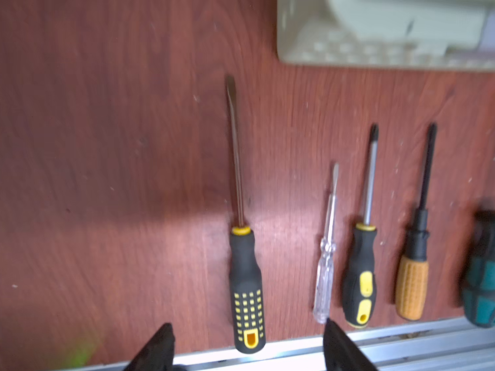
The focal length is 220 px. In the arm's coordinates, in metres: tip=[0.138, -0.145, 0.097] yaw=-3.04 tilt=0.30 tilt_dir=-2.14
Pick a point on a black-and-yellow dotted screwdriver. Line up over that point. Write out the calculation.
Black-and-yellow dotted screwdriver: at (246, 273)
Going straight down, the gripper lands at: (234, 248)
Offset right in the picture ≈ 0.007 m
Offset up in the picture ≈ -0.017 m
Picture right, in the arm's axes = (cos(yaw), sin(yaw)) = (cos(-3.04), sin(-3.04)) = (-0.995, -0.101)
Picture up, in the arm's axes = (-sin(yaw), cos(yaw)) = (0.101, -0.995)
Move = offset right * picture right + offset up * picture up = 0.007 * (-0.995, -0.101) + (-0.017) * (0.101, -0.995) = (-0.009, 0.016) m
Goal = tip + move = (0.138, -0.145) + (-0.009, 0.016) = (0.129, -0.129) m
Distance to move = sqrt((-0.009)^2 + 0.016^2) = 0.018 m
Lined up to begin with (within 0.02 m)? 0.018 < 0.02, so yes
